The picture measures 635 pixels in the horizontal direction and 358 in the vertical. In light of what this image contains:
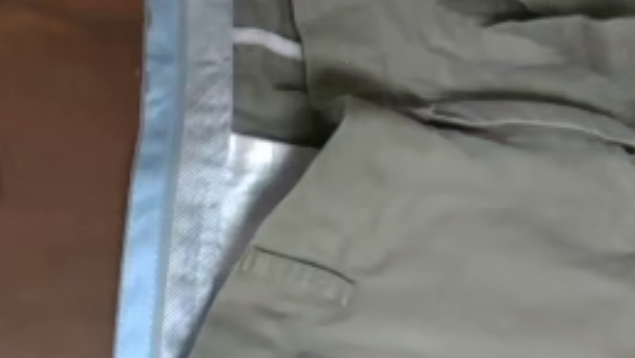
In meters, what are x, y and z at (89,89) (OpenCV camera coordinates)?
(-0.103, -0.040, 0.353)

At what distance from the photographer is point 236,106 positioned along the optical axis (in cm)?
36.6

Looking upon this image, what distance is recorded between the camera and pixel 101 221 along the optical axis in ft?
1.125

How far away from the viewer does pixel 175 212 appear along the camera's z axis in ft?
1.133

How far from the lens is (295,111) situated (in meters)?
0.371

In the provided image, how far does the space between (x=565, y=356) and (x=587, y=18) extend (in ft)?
0.532

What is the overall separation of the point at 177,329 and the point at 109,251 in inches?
1.80

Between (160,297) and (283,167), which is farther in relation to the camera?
(283,167)

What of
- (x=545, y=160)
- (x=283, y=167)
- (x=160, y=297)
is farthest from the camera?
(x=545, y=160)

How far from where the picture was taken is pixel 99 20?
1.183ft

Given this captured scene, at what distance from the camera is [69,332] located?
1.085ft

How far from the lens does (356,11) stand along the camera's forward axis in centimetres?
38.8

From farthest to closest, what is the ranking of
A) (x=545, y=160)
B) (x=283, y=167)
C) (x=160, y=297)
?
(x=545, y=160) > (x=283, y=167) > (x=160, y=297)

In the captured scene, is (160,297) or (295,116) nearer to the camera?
(160,297)

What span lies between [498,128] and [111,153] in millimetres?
182

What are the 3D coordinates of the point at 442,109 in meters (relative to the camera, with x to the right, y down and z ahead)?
(0.057, -0.032, 0.387)

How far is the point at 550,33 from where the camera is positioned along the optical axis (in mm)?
407

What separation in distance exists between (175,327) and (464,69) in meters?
0.183

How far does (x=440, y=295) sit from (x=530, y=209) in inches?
2.40

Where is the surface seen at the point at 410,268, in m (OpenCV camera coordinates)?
(0.041, 0.042, 0.367)

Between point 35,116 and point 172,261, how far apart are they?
0.290ft

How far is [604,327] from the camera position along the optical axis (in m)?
0.382
